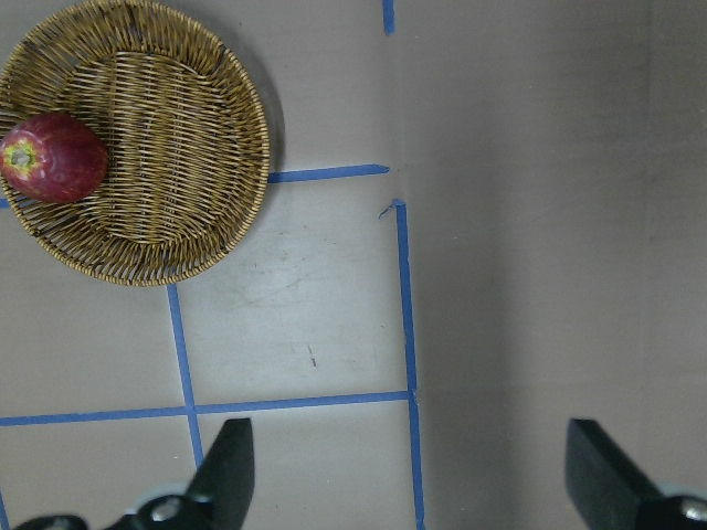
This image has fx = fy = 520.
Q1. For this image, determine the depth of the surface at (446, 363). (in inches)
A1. 21 in.

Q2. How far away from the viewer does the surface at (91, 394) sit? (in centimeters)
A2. 55 cm.

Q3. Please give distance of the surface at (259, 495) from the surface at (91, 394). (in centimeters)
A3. 21 cm.

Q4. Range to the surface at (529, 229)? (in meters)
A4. 0.51 m.

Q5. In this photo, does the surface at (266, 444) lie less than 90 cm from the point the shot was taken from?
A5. Yep.

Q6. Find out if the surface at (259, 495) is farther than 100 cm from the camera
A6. Nope.

